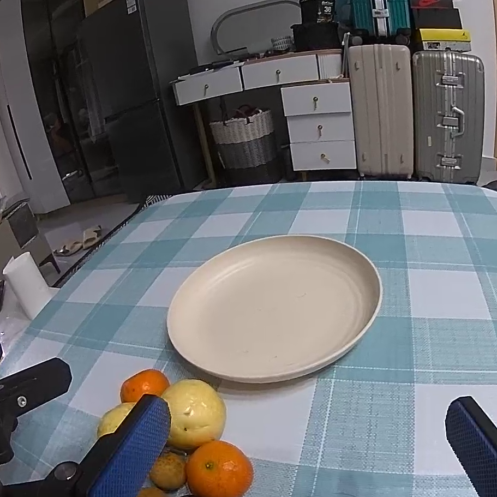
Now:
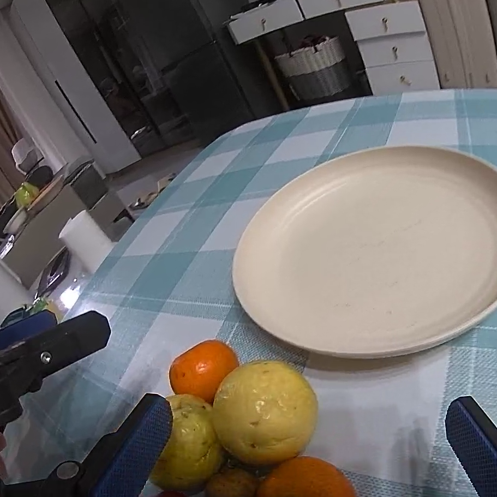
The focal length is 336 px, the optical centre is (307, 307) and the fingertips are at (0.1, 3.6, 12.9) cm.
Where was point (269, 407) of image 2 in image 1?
[196, 405]
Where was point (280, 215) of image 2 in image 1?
[203, 283]
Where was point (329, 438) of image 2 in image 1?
[233, 434]
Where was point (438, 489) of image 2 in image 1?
[308, 466]
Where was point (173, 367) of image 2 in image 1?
[124, 386]
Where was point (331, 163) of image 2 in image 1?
[245, 246]
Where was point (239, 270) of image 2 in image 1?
[172, 322]
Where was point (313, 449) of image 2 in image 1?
[224, 438]
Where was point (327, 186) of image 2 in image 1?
[240, 263]
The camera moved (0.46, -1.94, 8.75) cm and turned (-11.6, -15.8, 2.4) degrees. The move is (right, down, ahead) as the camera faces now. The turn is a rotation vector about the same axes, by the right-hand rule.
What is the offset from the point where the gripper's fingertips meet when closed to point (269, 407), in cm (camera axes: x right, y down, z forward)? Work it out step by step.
Same point in image 1: (196, 405)
Lens distortion: too large to triangulate
Depth ~ 13.7 cm
Right of the camera = (x - centre x) * depth / focal length = (269 - 307) * 13.7 / 336 = -1.5 cm
Down from the camera = (y - centre y) * depth / focal length = (407 - 307) * 13.7 / 336 = 4.1 cm
Offset = (right, down, depth) - fingertips = (-1.5, 4.1, 13.7) - (0.1, 3.6, 12.9) = (-1.6, 0.5, 0.8) cm
Between the fingers? maybe
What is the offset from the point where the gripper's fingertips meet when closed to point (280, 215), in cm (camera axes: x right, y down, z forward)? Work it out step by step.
Same point in image 1: (203, 283)
Lens distortion: too large to triangulate
Depth ~ 26.5 cm
Right of the camera ~ -2.2 cm
Down from the camera ~ -7.5 cm
Offset = (right, down, depth) - fingertips = (-2.2, -7.5, 26.5) - (0.1, 3.6, 12.9) = (-2.3, -11.1, 13.6) cm
Between the fingers? no
